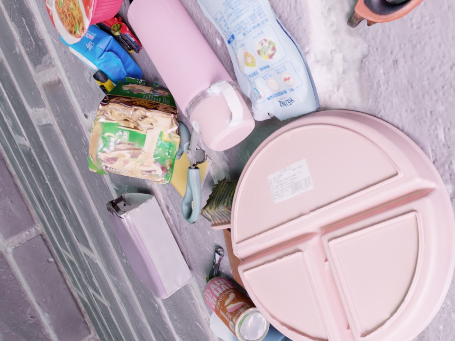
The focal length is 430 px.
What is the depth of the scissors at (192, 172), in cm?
59.1
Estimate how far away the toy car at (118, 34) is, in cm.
64.3
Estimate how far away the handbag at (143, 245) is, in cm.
89.4
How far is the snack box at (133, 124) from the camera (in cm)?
61.9
